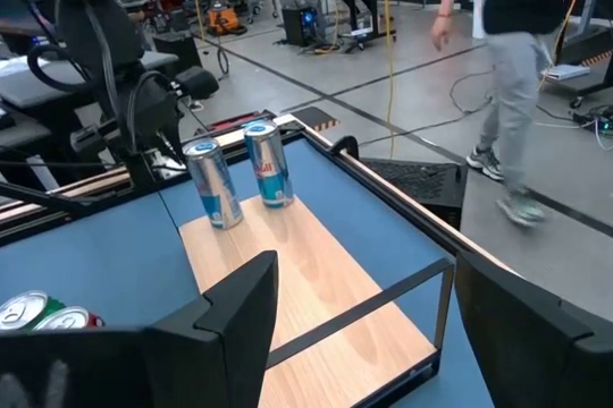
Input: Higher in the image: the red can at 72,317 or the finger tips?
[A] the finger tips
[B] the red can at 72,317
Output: A
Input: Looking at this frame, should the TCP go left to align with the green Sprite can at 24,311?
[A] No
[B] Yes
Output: B
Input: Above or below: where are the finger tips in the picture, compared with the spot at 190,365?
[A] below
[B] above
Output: B
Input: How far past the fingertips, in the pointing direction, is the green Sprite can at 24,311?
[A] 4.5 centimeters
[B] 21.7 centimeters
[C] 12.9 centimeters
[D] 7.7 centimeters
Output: B
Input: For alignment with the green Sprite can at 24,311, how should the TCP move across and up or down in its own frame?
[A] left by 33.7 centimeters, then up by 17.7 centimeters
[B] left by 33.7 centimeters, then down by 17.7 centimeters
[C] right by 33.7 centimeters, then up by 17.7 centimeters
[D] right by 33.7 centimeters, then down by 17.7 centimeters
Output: B
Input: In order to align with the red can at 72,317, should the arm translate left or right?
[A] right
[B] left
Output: B
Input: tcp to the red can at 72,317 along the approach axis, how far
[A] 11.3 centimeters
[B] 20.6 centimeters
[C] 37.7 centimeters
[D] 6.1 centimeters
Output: B
